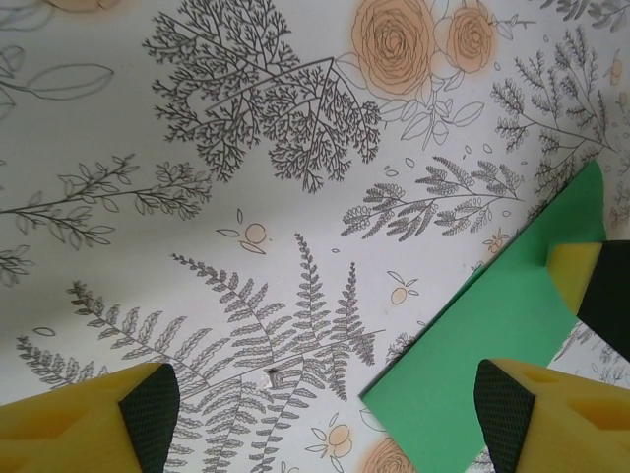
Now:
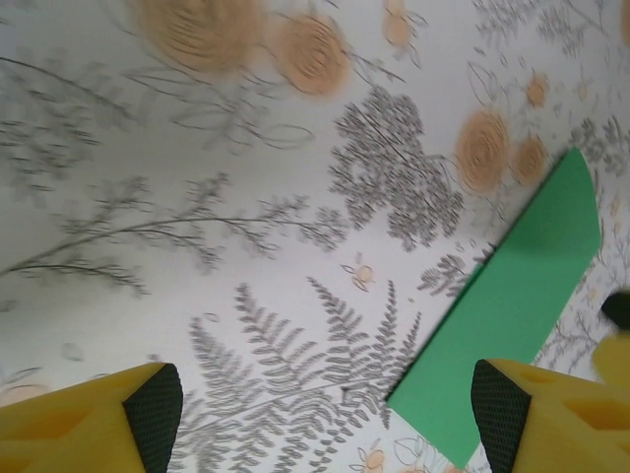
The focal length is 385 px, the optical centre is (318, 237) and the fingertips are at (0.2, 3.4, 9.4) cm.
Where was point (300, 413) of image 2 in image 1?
[217, 410]
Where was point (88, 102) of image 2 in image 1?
out of view
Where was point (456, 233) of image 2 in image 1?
[380, 154]
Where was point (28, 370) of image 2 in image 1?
out of view
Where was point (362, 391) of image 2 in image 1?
[297, 368]
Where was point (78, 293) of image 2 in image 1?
out of view
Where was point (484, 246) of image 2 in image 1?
[429, 163]
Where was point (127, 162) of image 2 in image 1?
out of view
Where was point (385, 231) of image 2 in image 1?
[269, 173]
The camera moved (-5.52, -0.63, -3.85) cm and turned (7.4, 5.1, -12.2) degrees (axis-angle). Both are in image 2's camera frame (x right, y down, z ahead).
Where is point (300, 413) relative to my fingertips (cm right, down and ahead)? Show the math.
Match in image 1: (217, 410)
Lens distortion: small
Without the rotation = (217, 410) rotated by (-7.4, -5.1, 12.2) degrees = (127, 448)
Disparity in x = 127 - 300 = -173 px
Pixels from centre = 127 - 318 = -191 px
Depth = (focal length × move right - pixels from centre × move ahead) / disparity = (385 × (-5.52) - (-191) × (-3.85)) / (-173) = (-2125.2 - 735.35) / (-173) = -2860.55 / (-173) = 16.5 cm
Right of the camera = (x - centre x) × depth / focal length = (300 - 318) × 16.5 / 385 = -0.8 cm
Down from the camera = (y - centre y) × depth / focal length = (413 - 237) × 16.5 / 385 = 7.5 cm
Offset = (right, down, depth) - fingertips = (-0.8, 7.5, 16.5) - (0.2, 3.4, 9.4) = (-1.0, 4.1, 7.1) cm
Between the fingers? no
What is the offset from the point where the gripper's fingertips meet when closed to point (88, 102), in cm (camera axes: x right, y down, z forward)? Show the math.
Match in image 1: out of view, so can't triangulate
Estimated depth ≈ 10.7 cm
Right of the camera = (x - centre x) × depth / focal length = (88 - 318) × 10.7 / 385 = -6.4 cm
Down from the camera = (y - centre y) × depth / focal length = (102 - 237) × 10.7 / 385 = -3.8 cm
Offset = (right, down, depth) - fingertips = (-6.4, -3.8, 10.7) - (0.2, 3.4, 9.4) = (-6.6, -7.2, 1.3) cm
Between the fingers? no
